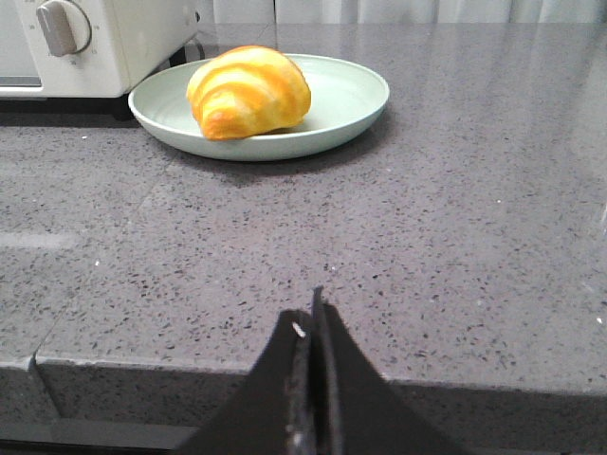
Input: gripper to the plate at <351, 94>: go left or go right?
Output: Right
Input: Which way is the bread at <248, 92>, left or right of the gripper jaws?
Output: Left
Input: How far forward along the tool axis does the bread at <248, 92> sit relative to the gripper's fingertips? A rough figure will do.
Output: About 0.19 m
Input: how far is the plate at <351, 94> in front of gripper along the direction its pointing
A rough figure will do.
Output: About 0.31 m
Input: Would the jaws have to travel up or down in the wrist-cam image to be aimed directly at the plate at <351, 94>?
Output: Up
